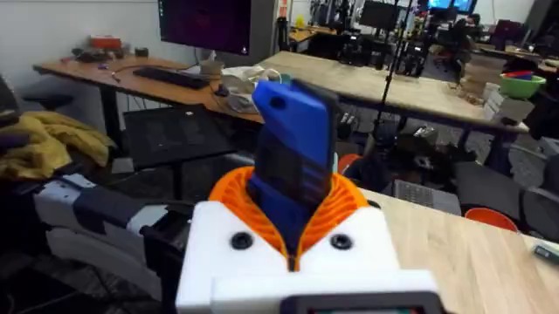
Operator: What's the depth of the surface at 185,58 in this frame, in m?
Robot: 2.734 m.
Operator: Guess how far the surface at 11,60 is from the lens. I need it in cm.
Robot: Around 153.2 cm.
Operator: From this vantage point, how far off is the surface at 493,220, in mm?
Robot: Somewhere near 946 mm.
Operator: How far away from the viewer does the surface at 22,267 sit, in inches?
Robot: I'd estimate 55.1 in.
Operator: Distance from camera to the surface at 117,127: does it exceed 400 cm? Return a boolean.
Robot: False
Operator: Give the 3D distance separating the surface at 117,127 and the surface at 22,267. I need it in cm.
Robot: About 98.3 cm apart.
